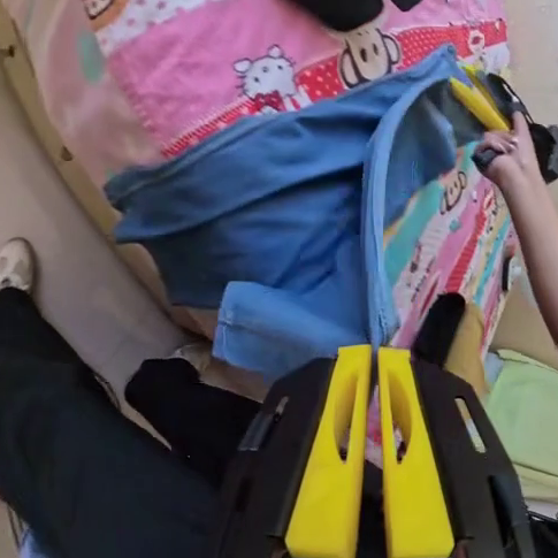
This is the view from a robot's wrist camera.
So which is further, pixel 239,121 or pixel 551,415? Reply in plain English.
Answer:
Of the two, pixel 239,121 and pixel 551,415, the farther is pixel 551,415.
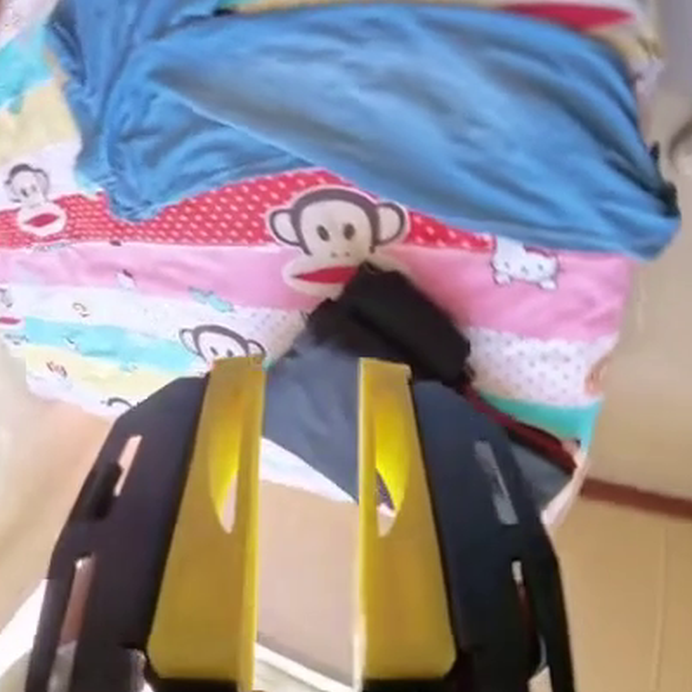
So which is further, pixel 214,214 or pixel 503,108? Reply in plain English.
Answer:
Of the two, pixel 214,214 and pixel 503,108, the farther is pixel 214,214.
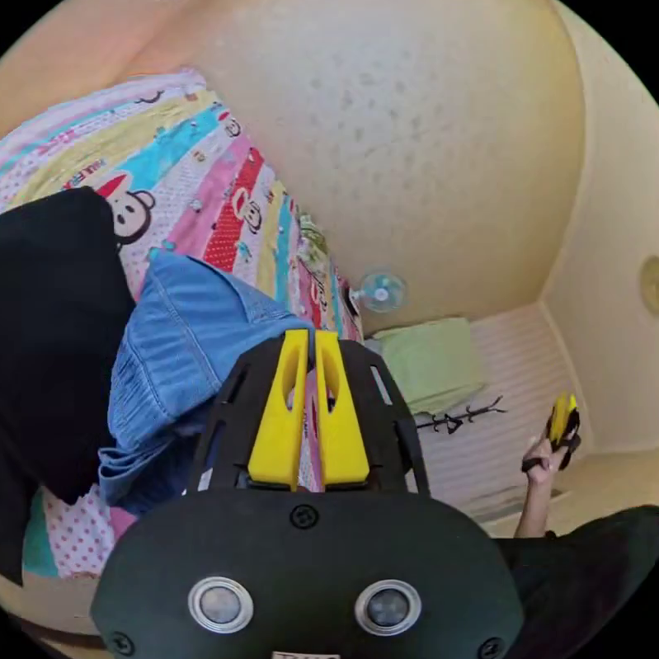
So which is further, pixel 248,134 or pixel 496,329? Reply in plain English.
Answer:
Of the two, pixel 248,134 and pixel 496,329, the farther is pixel 496,329.
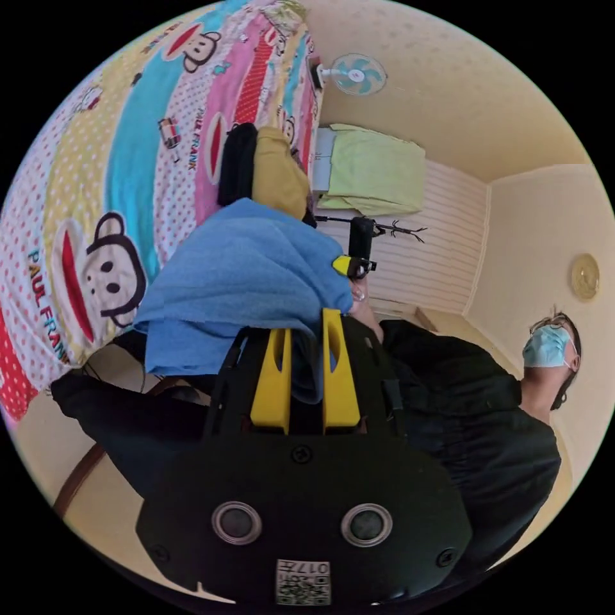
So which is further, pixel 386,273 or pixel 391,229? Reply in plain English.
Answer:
Of the two, pixel 386,273 and pixel 391,229, the farther is pixel 386,273.
